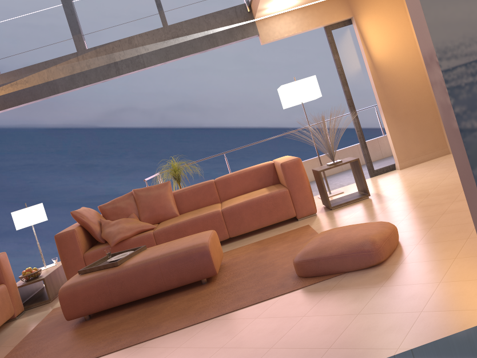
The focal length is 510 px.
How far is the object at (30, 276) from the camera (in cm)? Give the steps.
Edges: (19, 278), (41, 271)
Real size: about 25.3 cm
Apparent size = sqrt((41 - 19)^2 + (278 - 271)^2) = 23 px
Distance = focal length * real size / apparent size = 510 * 25.3 / 23 = 561.0 cm
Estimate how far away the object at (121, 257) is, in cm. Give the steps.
Edges: (107, 261), (132, 251)
Real size: about 24.1 cm
Apparent size = sqrt((132 - 107)^2 + (261 - 251)^2) = 27 px
Distance = focal length * real size / apparent size = 510 * 24.1 / 27 = 455.2 cm
